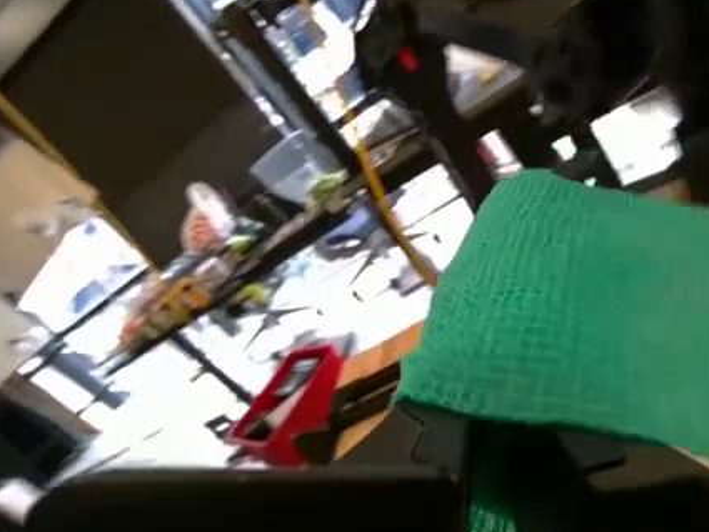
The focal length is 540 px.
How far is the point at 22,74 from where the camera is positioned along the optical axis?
3.471 meters

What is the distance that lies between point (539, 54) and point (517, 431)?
27.4 cm

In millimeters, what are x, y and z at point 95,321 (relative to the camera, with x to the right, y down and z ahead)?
(-1837, 399, 4145)

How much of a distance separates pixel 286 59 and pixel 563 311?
108.2cm

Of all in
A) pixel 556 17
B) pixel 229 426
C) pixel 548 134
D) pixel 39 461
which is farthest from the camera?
pixel 39 461

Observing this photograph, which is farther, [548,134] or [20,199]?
[20,199]

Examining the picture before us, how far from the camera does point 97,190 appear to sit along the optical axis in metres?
3.707

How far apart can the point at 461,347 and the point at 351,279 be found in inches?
138.32

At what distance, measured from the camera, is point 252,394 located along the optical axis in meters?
3.323

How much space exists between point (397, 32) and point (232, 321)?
11.321 ft

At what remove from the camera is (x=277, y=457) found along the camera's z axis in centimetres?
250.5

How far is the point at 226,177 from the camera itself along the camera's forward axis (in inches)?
139.80

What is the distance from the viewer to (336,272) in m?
3.604

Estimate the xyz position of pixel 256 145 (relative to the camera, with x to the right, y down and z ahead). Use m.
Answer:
(-0.593, -0.742, 3.458)

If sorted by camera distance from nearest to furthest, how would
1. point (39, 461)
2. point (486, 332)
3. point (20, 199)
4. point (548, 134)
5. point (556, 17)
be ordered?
point (486, 332) < point (556, 17) < point (548, 134) < point (20, 199) < point (39, 461)

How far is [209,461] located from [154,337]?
38.74 inches

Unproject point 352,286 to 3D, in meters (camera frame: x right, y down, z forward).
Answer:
(0.002, 0.134, 3.610)

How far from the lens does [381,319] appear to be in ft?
10.326

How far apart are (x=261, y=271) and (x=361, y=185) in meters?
1.270

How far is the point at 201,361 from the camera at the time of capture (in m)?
3.279

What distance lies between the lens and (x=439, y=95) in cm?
51.7

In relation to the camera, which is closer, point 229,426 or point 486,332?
point 486,332
